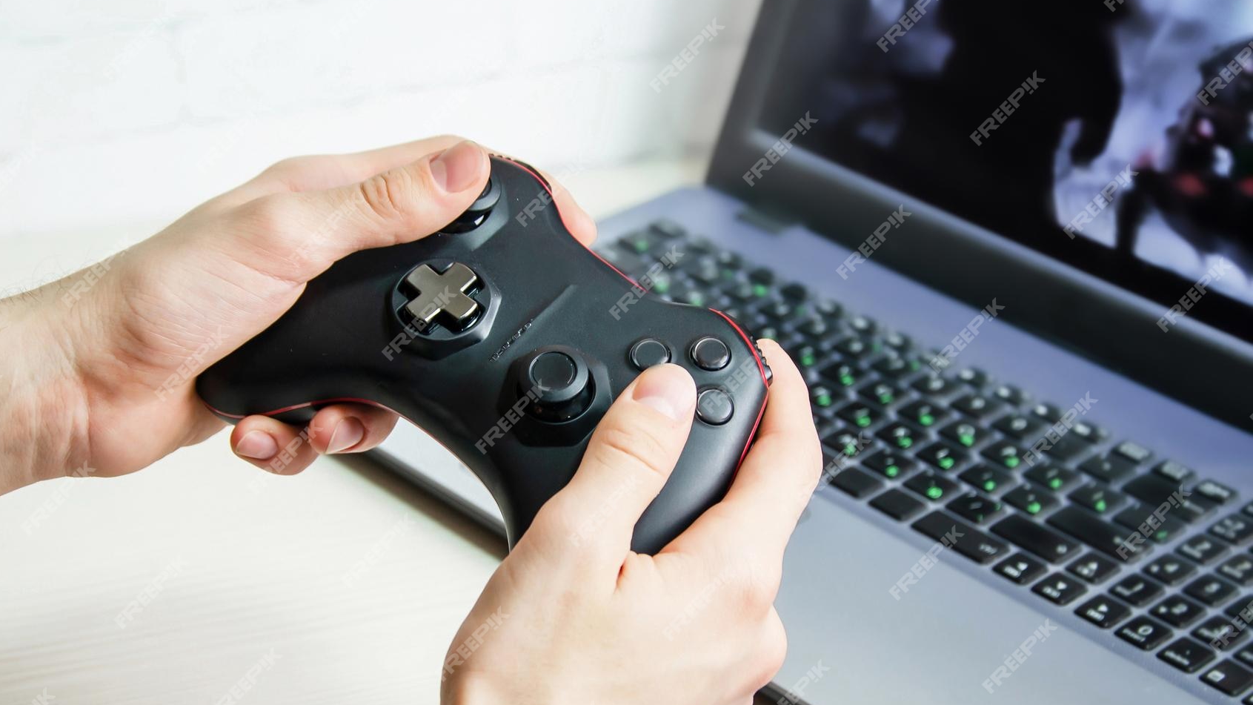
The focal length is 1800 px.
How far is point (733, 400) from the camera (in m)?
0.44
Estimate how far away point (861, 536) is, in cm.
51.0
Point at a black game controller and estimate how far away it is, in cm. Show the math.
Pixel: (504, 353)
Edge pixels: (211, 366), (762, 397)
Size in the image = √((762 − 211)² + (397 − 366)²) = 552 px
True size ≈ 14.0 cm
Distance from the camera = focal length × true size / size in the image = 1800 × 14.0 / 552 = 45.7 cm
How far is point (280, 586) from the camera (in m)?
0.51
